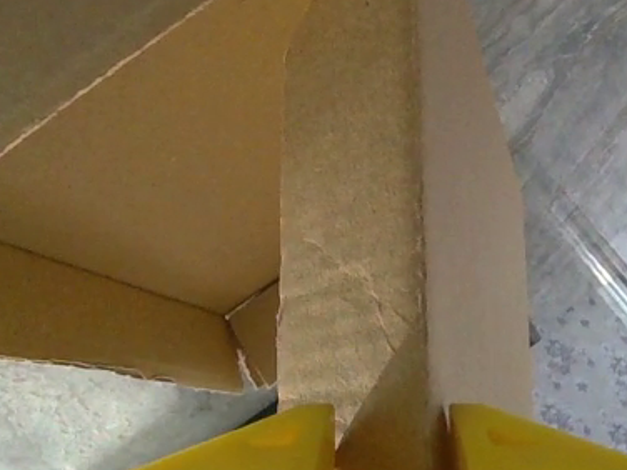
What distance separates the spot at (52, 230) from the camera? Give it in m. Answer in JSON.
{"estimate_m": 0.207}
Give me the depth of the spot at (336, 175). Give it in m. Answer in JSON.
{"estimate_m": 0.108}
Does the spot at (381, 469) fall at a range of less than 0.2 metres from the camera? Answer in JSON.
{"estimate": true}
